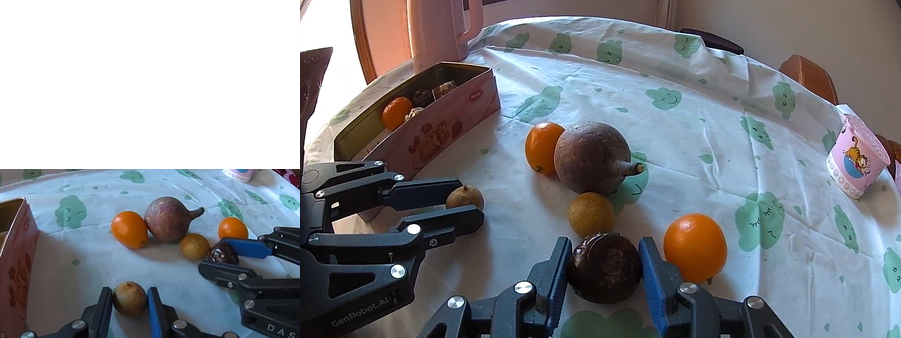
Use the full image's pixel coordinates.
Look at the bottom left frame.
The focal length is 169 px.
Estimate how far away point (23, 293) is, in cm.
12.0
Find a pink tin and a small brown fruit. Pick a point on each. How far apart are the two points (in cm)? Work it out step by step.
Pink tin: at (15, 270), depth: about 11.5 cm
Small brown fruit: at (129, 302), depth: about 10.9 cm
Gap in the image plane: about 9.5 cm
Depth gap = 11.5 - 10.9 = 0.6 cm
Total distance = sqrt(gap in the image plane^2 + depth gap^2) = sqrt(9.5^2 + 0.6^2) = 9.5 cm
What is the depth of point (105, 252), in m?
0.164
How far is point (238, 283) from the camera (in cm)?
10.1
